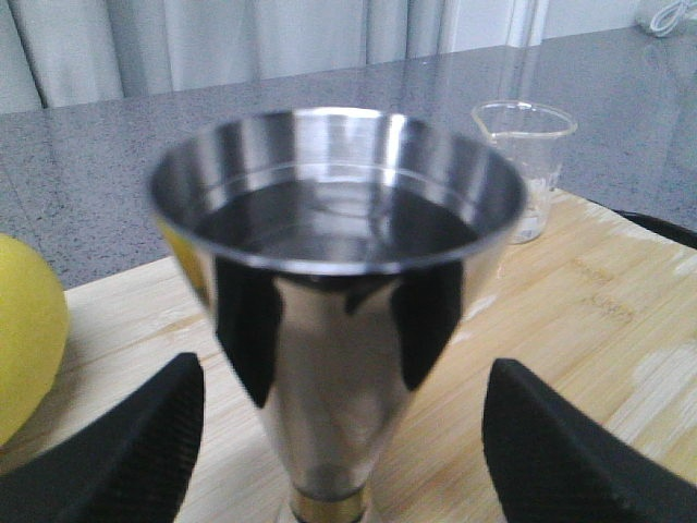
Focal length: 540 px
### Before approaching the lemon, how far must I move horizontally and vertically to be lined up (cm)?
Needs 8.9 centimeters to the left and 0.1 centimeters up to point at the lemon.

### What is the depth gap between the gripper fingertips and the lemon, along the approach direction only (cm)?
The lemon: 4.2 centimeters.

